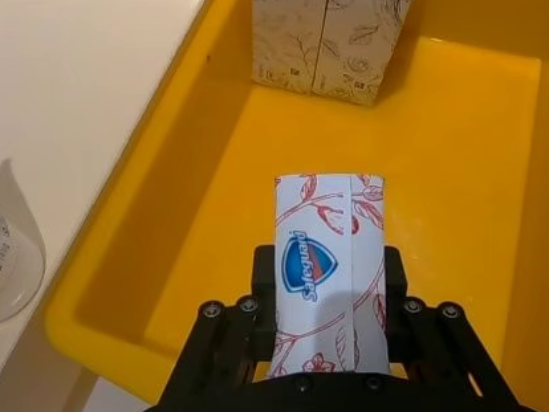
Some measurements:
(1) distance camera the red-marked whitish carton seen at (330, 274)
Use millimeters.
Solution: 149 millimeters
(2) Report the depth value at the spot at (374, 394). Use millimeters.
Solution: 121 millimeters
(3) How much greater is the camera distance to the small yellow bin seen at (507, 174) than to the spot at (183, 73)? Use millimeters.
Solution: 40 millimeters
(4) What's the depth to the spot at (478, 372)? Use millimeters.
Solution: 127 millimeters
(5) Q: distance between the small yellow bin seen at (507, 174) and the red-marked whitish carton seen at (330, 274)? Use millimeters.
Solution: 161 millimeters
(6) Give me the depth of the spot at (78, 280). Use millimeters.
Solution: 191 millimeters
